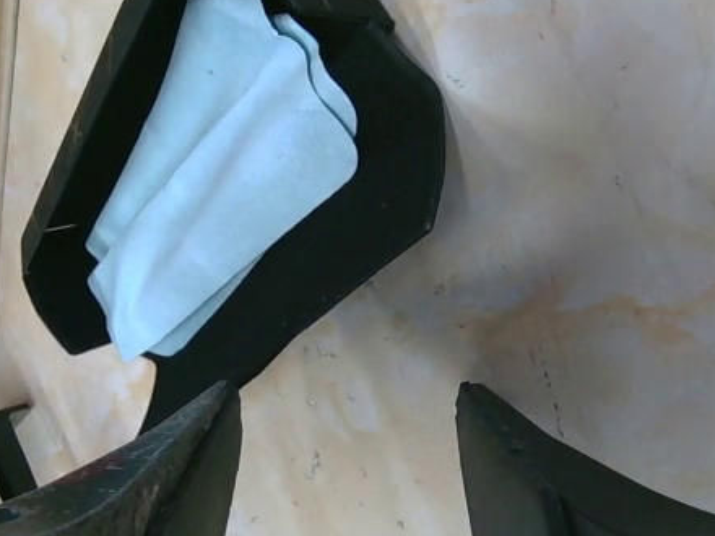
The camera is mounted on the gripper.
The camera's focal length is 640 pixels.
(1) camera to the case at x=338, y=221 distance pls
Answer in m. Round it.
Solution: The distance from the camera to the case at x=338, y=221 is 0.16 m.
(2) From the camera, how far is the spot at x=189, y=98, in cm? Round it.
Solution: The z-distance from the camera to the spot at x=189, y=98 is 19 cm.
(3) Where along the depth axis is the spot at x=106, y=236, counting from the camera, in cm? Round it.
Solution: The camera sees the spot at x=106, y=236 at a depth of 24 cm.
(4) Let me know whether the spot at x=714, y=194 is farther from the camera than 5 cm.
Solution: Yep.
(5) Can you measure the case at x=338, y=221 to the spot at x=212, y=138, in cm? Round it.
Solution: The distance from the case at x=338, y=221 to the spot at x=212, y=138 is 5 cm.
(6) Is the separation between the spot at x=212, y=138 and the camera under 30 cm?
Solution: Yep.
